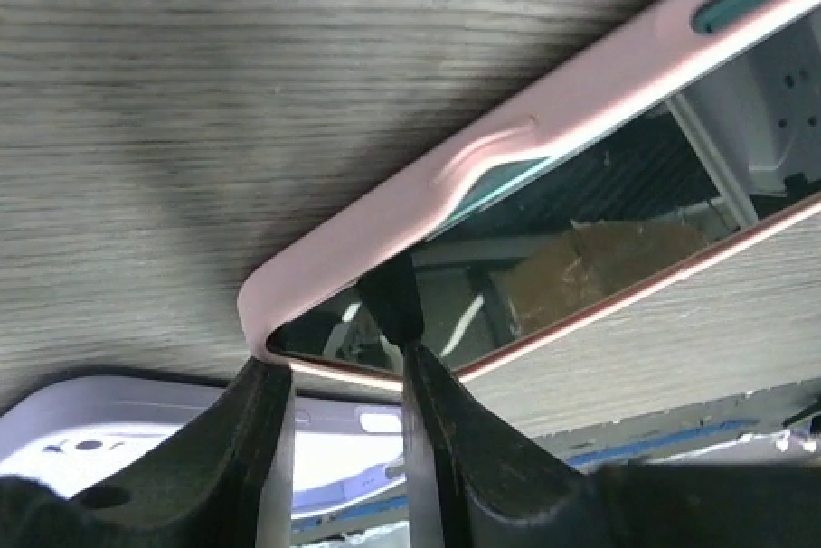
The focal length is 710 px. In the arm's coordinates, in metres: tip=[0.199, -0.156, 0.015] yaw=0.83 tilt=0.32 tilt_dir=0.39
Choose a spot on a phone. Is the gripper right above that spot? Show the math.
Phone: pixel (774, 89)
Spot straight below the gripper: (349, 347)
Gap right in the image ~ 0.065 m
Gap up in the image ~ 0.062 m
Image right, in the arm's axes = (cos(yaw), sin(yaw)) = (cos(0.83), sin(0.83)) = (0.675, 0.738)
Image up, in the arm's axes = (-sin(yaw), cos(yaw)) = (-0.738, 0.675)
Move = gap right * image right + gap up * image up = 0.065 * (0.675, 0.738) + 0.062 * (-0.738, 0.675) = (-0.002, 0.090) m
New position = tip + move = (0.199, -0.156) + (-0.002, 0.090) = (0.197, -0.066) m
Length of the move = sqrt((-0.002)**2 + 0.090**2) = 0.090 m
Lined up (within 0.02 m)? 0.090 >= 0.02, so no
